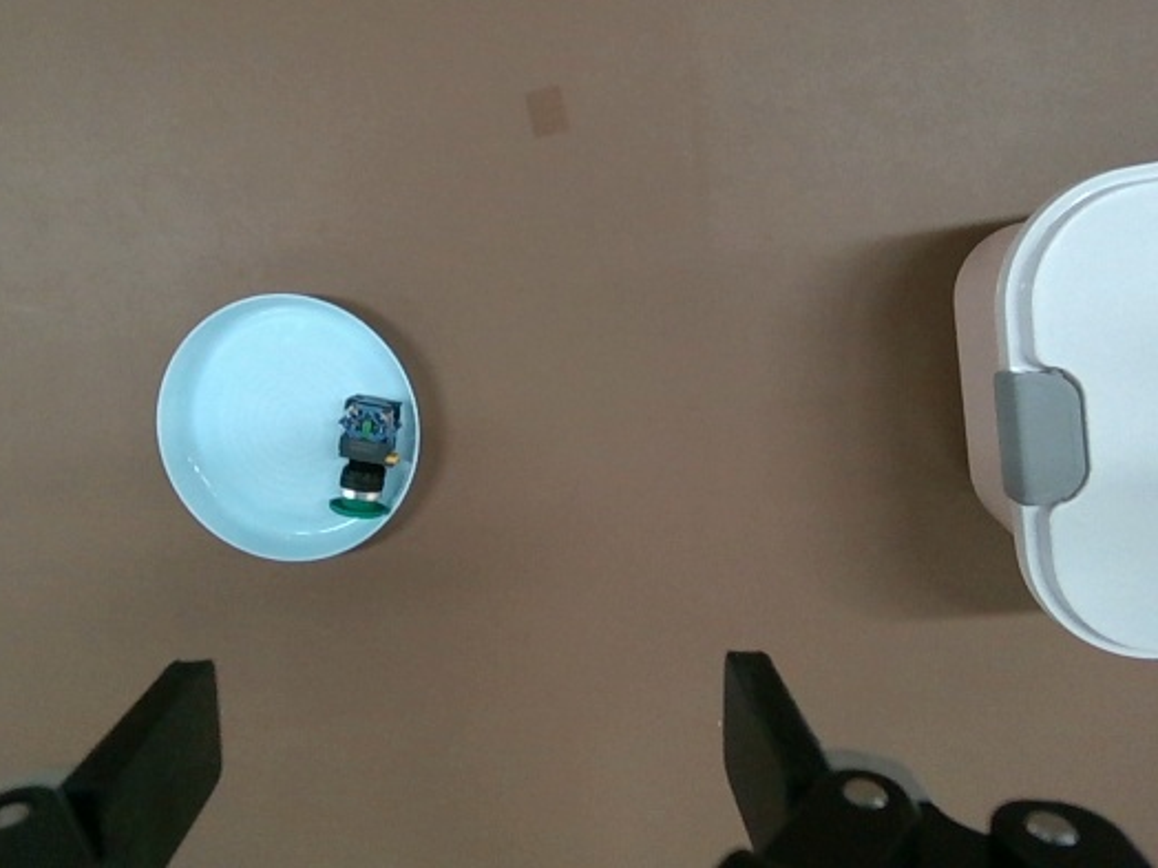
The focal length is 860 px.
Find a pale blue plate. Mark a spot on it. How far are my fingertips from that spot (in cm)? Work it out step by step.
Where the fingertips would meet: at (476, 671), depth ≈ 16.4 cm
Pale blue plate: at (255, 387), depth ≈ 59.1 cm
Ahead = object depth − fingertip depth = 59.1 − 16.4 = 42.7 cm
Right of the fingertips ≈ -18.0 cm
Down from the fingertips ≈ -3.5 cm
Straight-line distance = √(ahead² + right² + down²) = √(42.7² + (-18.0)² + (-3.5)²) = 46.5 cm
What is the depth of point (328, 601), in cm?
60.7
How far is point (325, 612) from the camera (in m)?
0.608
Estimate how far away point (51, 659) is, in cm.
63.4
